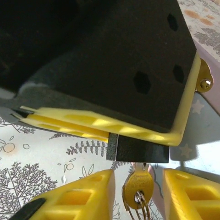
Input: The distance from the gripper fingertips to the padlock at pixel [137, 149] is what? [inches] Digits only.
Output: 1
